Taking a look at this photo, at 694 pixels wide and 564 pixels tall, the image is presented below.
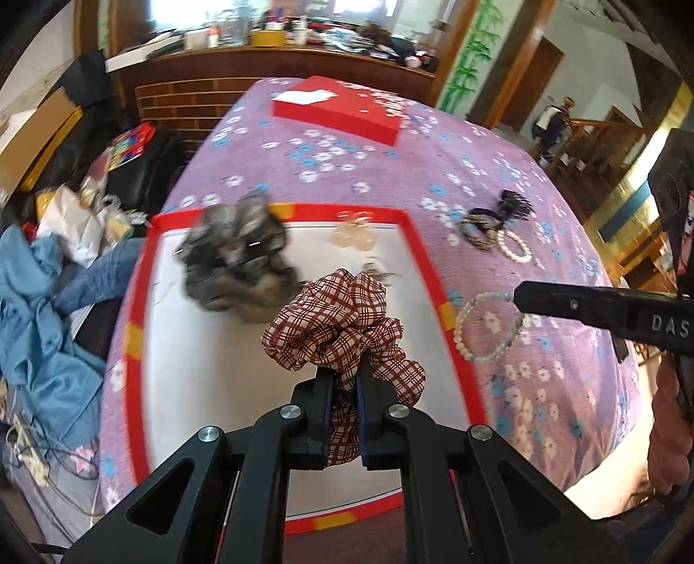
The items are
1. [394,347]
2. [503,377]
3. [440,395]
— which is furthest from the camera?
[503,377]

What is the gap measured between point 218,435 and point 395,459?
0.052 metres

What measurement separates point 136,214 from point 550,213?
114.9 centimetres

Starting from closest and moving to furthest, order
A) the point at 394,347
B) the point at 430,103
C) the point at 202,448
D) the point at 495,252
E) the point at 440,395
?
the point at 202,448, the point at 394,347, the point at 440,395, the point at 495,252, the point at 430,103

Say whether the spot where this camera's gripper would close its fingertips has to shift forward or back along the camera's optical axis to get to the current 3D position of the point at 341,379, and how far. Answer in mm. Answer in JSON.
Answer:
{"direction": "back", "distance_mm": 28}

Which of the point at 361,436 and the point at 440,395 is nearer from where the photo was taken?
the point at 361,436

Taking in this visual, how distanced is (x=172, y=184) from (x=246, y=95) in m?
0.557

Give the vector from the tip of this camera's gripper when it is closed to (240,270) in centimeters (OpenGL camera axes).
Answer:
(-7.4, 4.9, -4.8)

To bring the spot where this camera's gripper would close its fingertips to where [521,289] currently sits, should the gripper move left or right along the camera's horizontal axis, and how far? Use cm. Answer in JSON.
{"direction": "right", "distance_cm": 10.1}

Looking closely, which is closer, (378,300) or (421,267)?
(378,300)

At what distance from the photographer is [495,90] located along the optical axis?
0.664 meters

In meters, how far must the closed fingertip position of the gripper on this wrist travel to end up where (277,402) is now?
0.083

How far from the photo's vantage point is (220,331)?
19.3 cm

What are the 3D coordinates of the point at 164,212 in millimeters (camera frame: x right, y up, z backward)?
(-211, 91, -250)

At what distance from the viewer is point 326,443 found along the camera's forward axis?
0.070 m

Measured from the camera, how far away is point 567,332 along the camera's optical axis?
29.1 cm

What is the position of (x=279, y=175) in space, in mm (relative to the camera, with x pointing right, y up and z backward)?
(-84, 148, -315)

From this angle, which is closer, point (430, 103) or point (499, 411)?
point (499, 411)

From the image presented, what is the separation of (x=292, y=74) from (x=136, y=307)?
82.4cm

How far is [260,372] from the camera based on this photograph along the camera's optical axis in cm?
18.6

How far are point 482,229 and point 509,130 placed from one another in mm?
4792

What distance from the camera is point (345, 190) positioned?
324 mm

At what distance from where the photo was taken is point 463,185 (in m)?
0.409

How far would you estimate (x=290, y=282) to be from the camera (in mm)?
192

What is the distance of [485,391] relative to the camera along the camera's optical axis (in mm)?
223

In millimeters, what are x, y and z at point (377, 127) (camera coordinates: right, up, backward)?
(56, 280, -395)

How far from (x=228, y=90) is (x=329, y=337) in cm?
93.0
